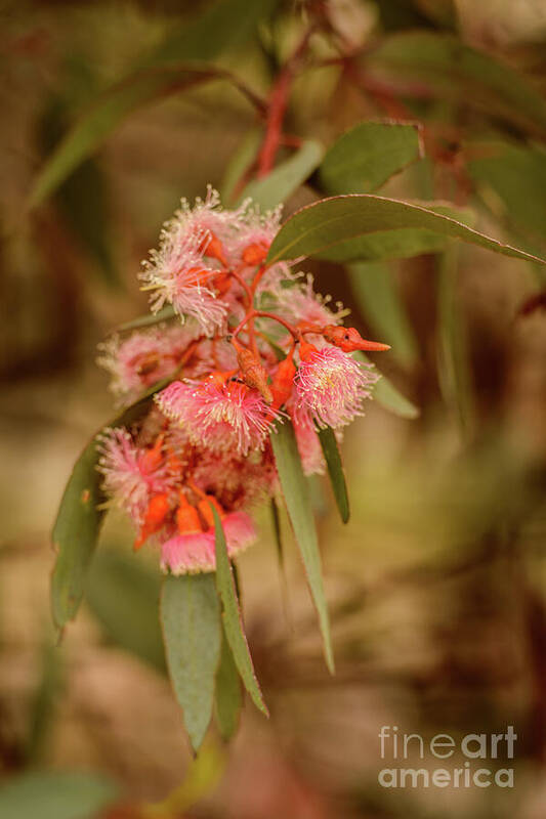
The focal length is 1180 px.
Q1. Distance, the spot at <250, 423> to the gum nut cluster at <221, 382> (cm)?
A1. 1.4cm

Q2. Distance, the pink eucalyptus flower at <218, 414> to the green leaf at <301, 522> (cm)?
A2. 4.0cm

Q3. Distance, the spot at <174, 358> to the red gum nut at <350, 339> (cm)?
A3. 6.7cm

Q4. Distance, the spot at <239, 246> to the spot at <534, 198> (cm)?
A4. 16.8cm

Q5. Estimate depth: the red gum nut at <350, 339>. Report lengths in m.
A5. 0.329m

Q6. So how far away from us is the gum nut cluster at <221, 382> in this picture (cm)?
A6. 33.3cm

